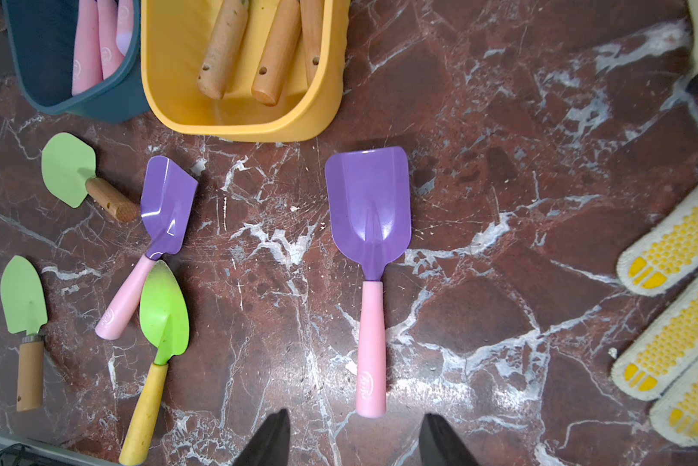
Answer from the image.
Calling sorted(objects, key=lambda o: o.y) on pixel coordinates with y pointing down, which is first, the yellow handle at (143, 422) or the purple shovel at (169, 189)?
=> the purple shovel
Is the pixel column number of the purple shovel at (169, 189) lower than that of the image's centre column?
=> yes
